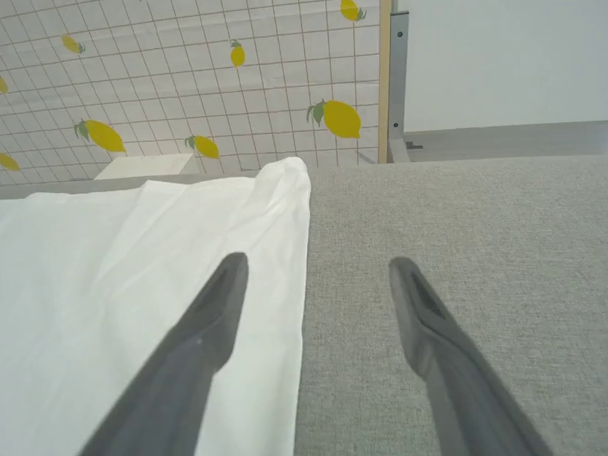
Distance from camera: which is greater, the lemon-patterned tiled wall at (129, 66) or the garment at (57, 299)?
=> the lemon-patterned tiled wall
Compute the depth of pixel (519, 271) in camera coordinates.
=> 20.5 centimeters
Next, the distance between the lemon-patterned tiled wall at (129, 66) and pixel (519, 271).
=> 81.1 centimeters
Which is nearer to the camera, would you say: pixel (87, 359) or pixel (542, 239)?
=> pixel (87, 359)
